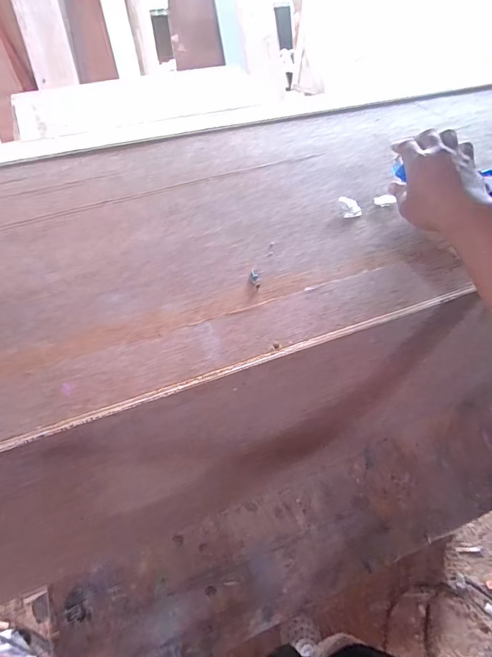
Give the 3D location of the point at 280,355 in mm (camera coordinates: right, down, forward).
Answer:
(35, 27, 395)

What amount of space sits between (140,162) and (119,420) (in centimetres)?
45.0

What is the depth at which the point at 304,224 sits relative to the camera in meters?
0.543

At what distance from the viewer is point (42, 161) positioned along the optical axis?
0.633m

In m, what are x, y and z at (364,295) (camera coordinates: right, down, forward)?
(0.138, -0.039, 0.449)

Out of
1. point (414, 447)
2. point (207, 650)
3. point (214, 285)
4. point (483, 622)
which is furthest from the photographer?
point (483, 622)

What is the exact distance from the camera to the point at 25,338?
1.327 ft

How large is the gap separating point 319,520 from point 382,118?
803 mm

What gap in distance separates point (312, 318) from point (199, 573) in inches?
21.36

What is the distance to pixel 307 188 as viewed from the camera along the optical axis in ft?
1.978

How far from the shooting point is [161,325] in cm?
42.2

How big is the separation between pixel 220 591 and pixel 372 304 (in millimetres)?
575

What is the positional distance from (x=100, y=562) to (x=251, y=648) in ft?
2.988

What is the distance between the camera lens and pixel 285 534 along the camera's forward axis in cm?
73.3

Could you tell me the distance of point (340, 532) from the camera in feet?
2.420

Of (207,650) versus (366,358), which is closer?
(366,358)

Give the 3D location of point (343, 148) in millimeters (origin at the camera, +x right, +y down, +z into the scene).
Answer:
(174, -321, 687)

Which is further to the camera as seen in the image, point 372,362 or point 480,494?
point 480,494

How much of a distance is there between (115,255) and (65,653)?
63.7 cm

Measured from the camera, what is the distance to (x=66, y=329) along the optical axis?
1.355 ft

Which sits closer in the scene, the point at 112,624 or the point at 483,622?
the point at 112,624

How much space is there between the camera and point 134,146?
0.668 meters

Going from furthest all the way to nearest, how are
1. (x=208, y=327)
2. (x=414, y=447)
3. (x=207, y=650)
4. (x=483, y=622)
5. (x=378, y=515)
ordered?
(x=483, y=622)
(x=414, y=447)
(x=378, y=515)
(x=207, y=650)
(x=208, y=327)
